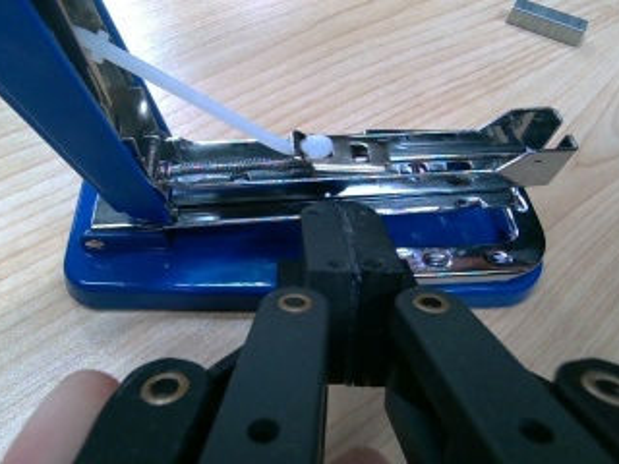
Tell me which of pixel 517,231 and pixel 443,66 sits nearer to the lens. pixel 517,231
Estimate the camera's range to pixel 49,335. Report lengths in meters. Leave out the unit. 0.104
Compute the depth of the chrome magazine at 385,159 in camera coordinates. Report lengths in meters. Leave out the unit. 0.110
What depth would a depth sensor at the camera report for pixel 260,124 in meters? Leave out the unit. 0.156
